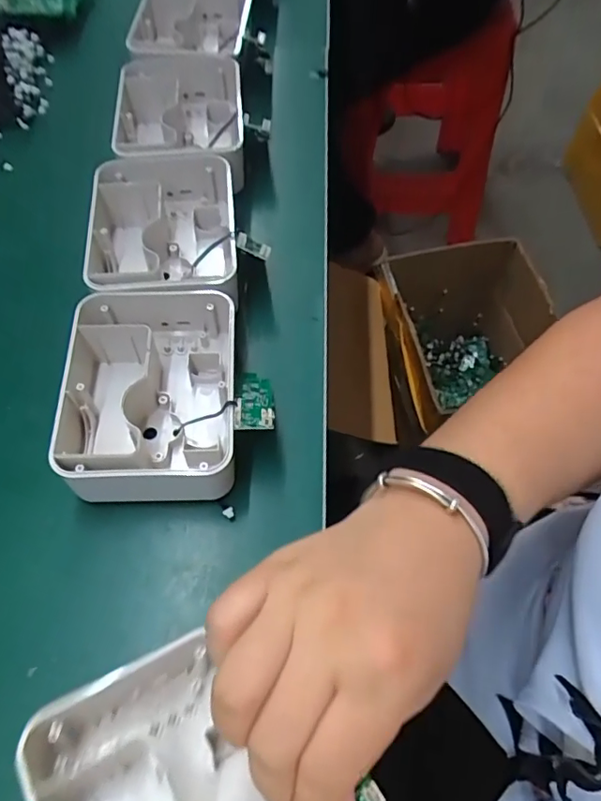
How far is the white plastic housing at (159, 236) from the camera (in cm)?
38.9
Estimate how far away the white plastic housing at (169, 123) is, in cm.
45.1
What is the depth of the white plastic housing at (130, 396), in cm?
32.8
